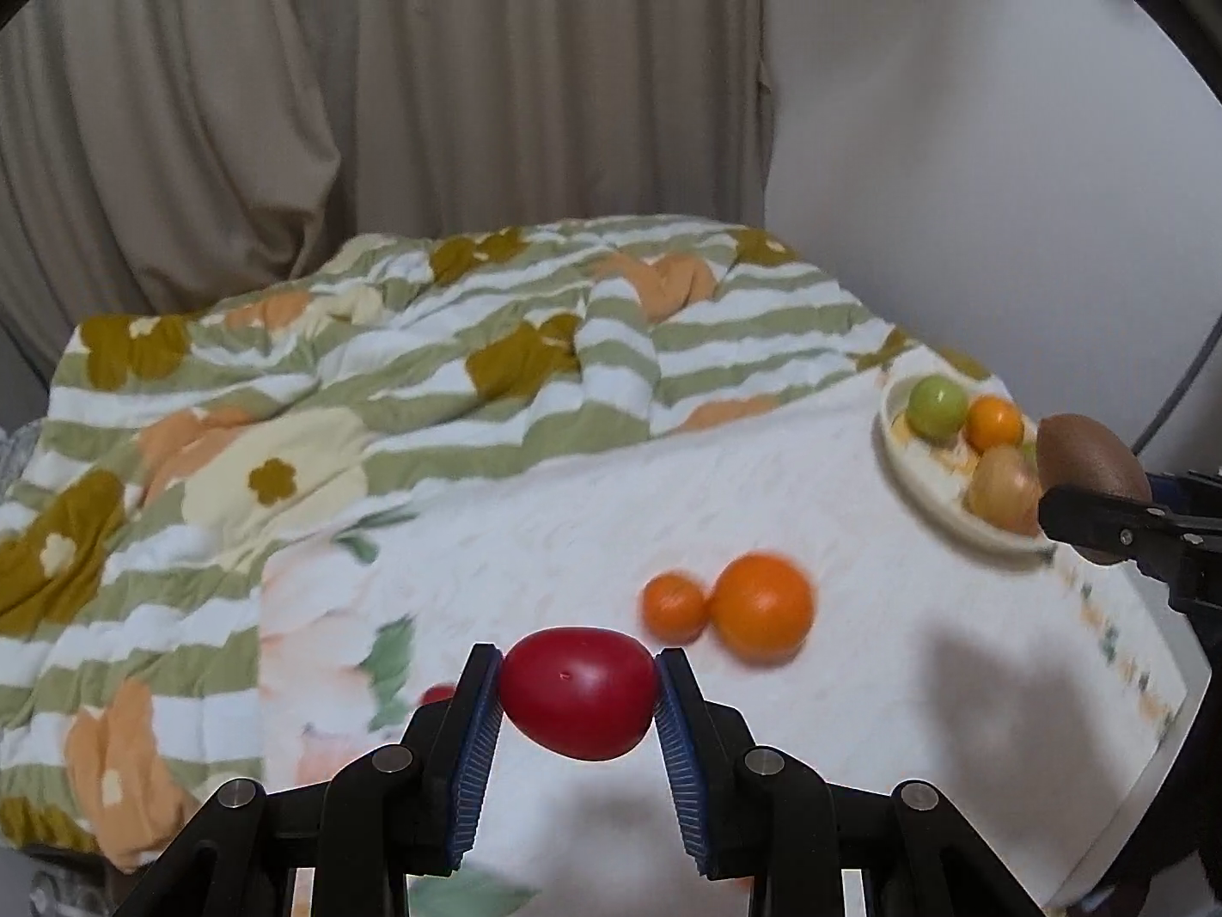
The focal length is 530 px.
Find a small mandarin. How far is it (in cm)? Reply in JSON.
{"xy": [674, 604], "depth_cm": 26.5}
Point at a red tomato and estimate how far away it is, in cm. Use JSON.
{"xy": [578, 706], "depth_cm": 9.6}
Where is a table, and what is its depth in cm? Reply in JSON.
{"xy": [548, 534], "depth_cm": 33.0}
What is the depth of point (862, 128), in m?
0.78
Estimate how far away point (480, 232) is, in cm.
121.6
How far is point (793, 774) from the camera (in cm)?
6.9
